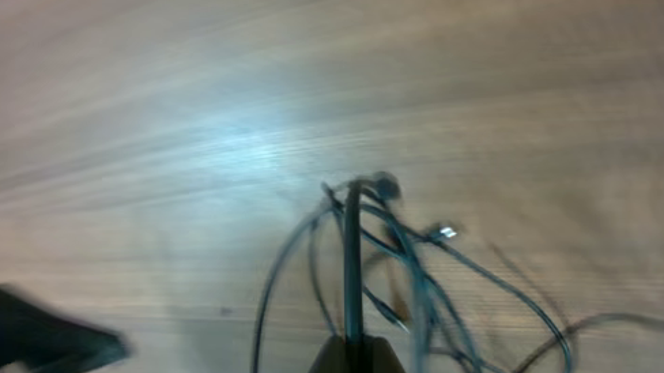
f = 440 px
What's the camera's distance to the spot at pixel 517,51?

Roughly 0.279 m from the viewpoint.

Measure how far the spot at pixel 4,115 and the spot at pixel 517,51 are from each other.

About 0.541 m, straight-line.

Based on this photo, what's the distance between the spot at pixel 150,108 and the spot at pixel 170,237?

Around 0.121 m, point to point.

